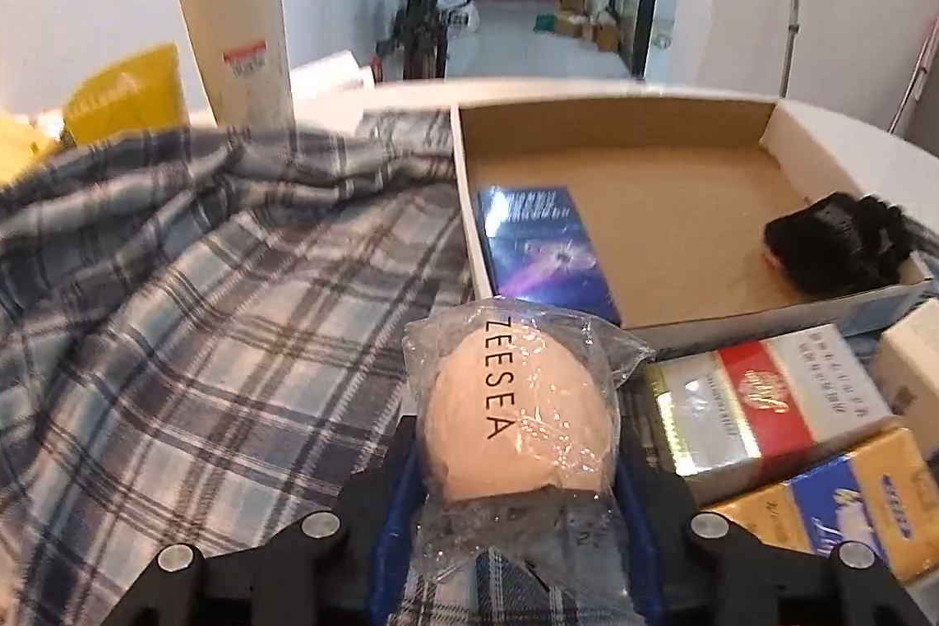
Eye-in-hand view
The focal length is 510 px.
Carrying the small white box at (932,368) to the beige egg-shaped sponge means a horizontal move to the left in the frame.
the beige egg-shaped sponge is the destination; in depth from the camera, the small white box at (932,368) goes closer
